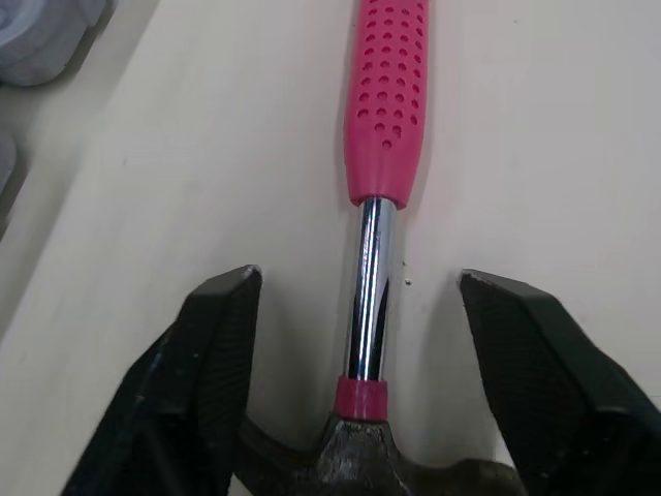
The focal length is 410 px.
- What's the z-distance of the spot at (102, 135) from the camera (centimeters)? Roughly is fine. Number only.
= 12
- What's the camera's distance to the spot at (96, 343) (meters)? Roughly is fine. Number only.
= 0.10
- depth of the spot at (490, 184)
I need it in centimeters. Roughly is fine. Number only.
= 11
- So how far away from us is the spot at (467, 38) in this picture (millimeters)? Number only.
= 127
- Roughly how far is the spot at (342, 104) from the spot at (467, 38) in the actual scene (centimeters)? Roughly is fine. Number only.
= 5
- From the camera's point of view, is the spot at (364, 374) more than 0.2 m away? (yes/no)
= No.
